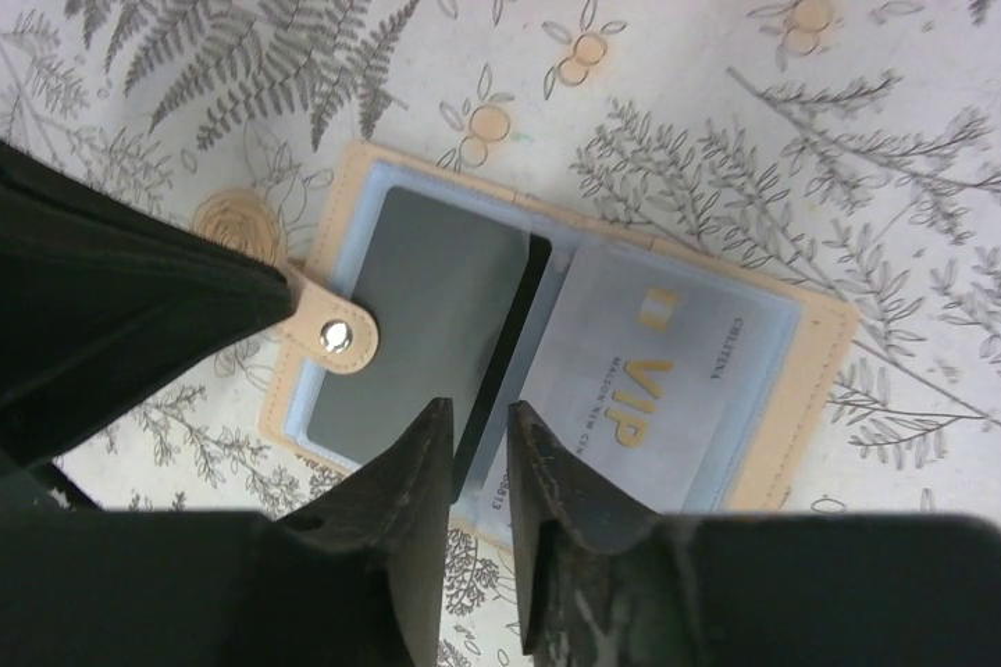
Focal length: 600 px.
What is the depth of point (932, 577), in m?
0.031
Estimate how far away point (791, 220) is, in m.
0.169
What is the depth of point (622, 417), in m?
0.172
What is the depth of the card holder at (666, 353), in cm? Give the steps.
Actual size ≈ 13.2 cm
Edge pixels: (372, 318), (795, 465)
Size in the image = sqrt((795 - 372)^2 + (465 - 318)^2) = 448 px
Depth = focal length * actual size / size in the image = 600 * 13.2 / 448 = 17.7 cm
